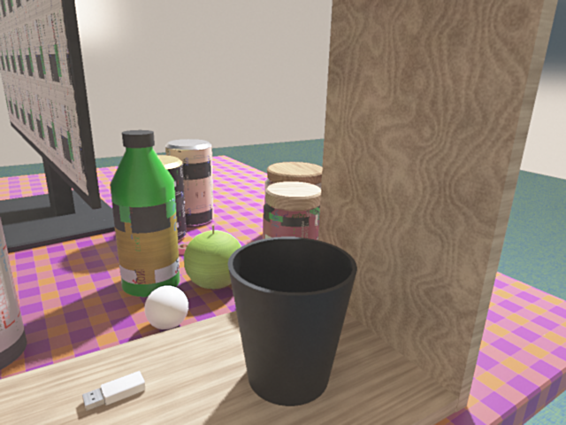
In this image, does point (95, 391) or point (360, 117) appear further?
point (360, 117)

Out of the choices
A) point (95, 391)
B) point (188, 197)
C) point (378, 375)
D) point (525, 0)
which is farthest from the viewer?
point (188, 197)

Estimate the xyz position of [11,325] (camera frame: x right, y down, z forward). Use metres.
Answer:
(-0.216, 0.090, 0.327)

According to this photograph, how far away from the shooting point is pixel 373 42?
12.17 inches

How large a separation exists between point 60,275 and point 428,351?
0.40 m

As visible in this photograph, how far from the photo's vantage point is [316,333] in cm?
25.3

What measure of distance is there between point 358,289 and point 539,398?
0.16 meters

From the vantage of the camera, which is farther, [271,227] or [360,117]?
[271,227]

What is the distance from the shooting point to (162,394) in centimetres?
28.7

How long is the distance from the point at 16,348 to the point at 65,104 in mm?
215

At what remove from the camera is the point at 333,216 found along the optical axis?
1.265 ft

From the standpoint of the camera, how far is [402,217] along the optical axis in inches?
12.22

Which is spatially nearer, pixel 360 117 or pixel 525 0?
pixel 525 0

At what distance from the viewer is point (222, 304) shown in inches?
16.53

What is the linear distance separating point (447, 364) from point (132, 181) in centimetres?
31.1

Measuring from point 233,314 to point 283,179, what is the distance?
208mm

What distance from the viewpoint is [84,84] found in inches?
13.36

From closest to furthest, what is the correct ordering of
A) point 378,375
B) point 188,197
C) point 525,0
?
point 525,0
point 378,375
point 188,197

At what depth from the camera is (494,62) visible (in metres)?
0.23

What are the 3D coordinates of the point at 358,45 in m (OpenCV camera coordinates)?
(0.060, -0.131, 0.323)

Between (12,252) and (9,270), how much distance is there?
231 mm

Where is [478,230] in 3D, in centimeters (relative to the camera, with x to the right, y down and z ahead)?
(12.3, 1.1, 25.7)

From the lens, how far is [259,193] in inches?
31.04
